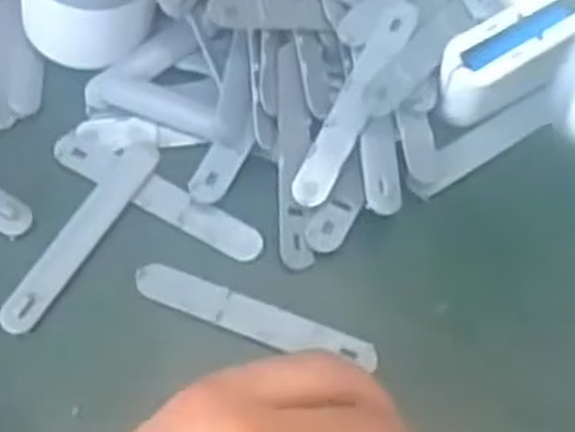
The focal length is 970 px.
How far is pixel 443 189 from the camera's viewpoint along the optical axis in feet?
1.325

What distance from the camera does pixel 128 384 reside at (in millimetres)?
364

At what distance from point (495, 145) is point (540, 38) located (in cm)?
4.6

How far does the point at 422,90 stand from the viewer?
40.5 cm

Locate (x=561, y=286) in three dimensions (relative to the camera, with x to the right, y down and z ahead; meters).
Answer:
(0.105, 0.027, 0.395)

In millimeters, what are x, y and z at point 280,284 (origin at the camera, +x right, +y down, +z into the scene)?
(-3, 27, 382)

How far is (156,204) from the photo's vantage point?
0.390 metres

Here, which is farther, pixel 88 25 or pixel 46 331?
pixel 88 25

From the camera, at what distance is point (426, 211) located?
15.84 inches

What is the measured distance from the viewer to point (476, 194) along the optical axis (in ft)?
1.329

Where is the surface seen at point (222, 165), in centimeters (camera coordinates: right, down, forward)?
(-2.6, -2.0, 39.2)

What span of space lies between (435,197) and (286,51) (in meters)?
0.085

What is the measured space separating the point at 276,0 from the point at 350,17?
0.032 m

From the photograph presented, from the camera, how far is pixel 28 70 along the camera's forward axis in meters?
0.414

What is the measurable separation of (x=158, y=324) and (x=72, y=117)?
0.325 ft

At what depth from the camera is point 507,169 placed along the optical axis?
40.7 centimetres

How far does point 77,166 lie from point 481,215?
0.165 m

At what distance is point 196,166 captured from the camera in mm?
396

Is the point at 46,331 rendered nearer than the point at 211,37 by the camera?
Yes

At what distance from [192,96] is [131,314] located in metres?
0.100
